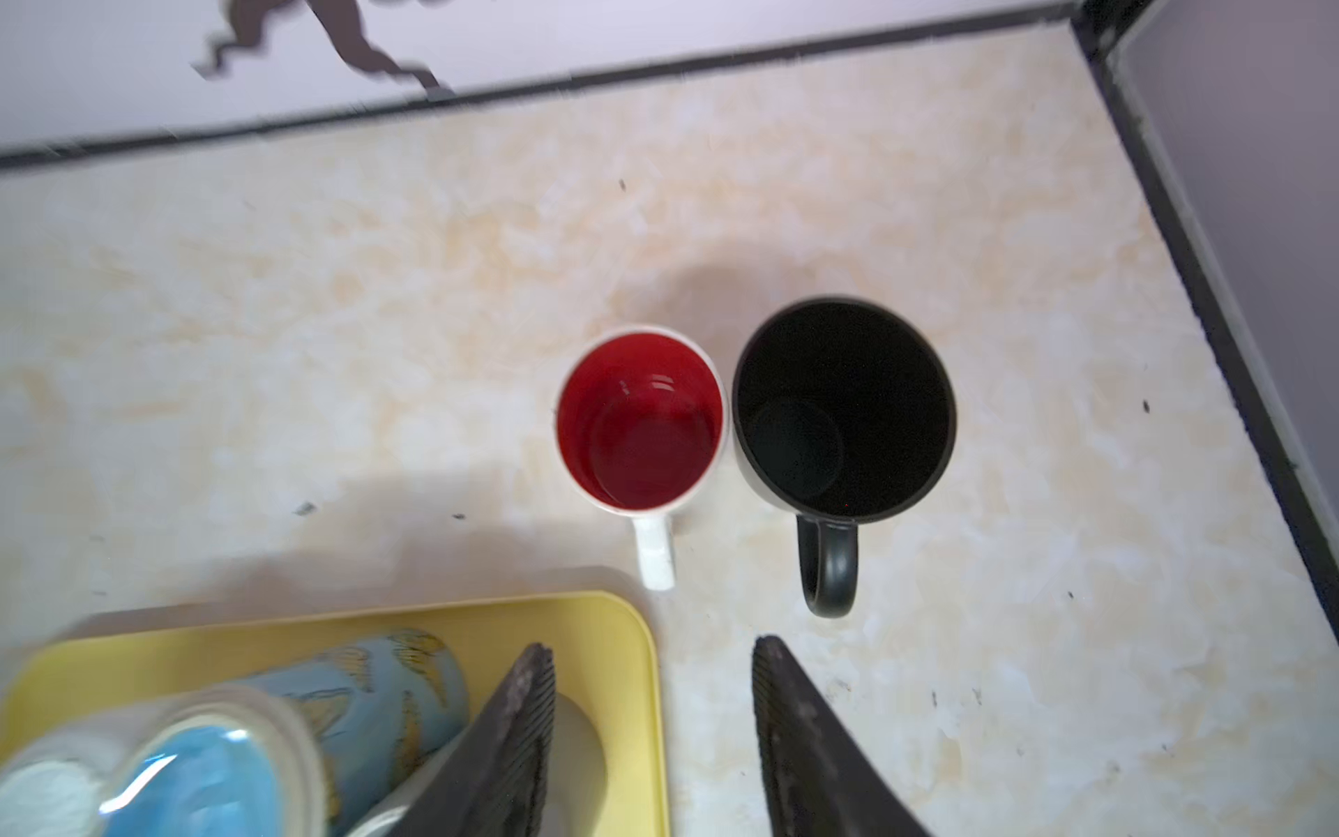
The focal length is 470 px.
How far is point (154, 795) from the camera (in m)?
0.158
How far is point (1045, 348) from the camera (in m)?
0.291
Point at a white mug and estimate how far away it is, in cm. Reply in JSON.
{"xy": [639, 416], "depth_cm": 29.5}
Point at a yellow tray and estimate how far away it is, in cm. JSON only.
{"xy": [611, 664], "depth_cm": 25.9}
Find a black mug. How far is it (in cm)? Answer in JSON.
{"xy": [844, 411], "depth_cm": 26.8}
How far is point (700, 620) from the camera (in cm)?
26.5
